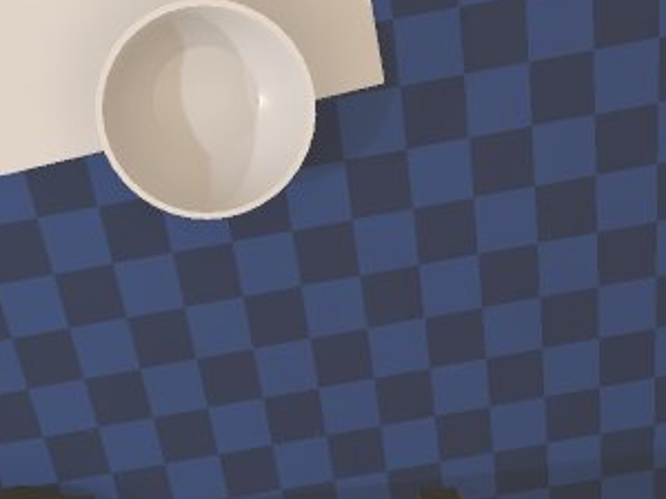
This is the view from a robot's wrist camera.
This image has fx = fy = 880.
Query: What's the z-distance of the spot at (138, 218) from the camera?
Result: I'd say 0.431 metres.
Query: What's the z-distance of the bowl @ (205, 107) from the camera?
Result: I'd say 0.412 metres.
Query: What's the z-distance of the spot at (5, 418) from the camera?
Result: I'd say 0.459 metres.
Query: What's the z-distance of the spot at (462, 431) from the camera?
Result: I'd say 0.498 metres.
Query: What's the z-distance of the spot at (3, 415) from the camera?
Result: I'd say 0.458 metres.
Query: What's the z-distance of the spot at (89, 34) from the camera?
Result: I'd say 0.398 metres.
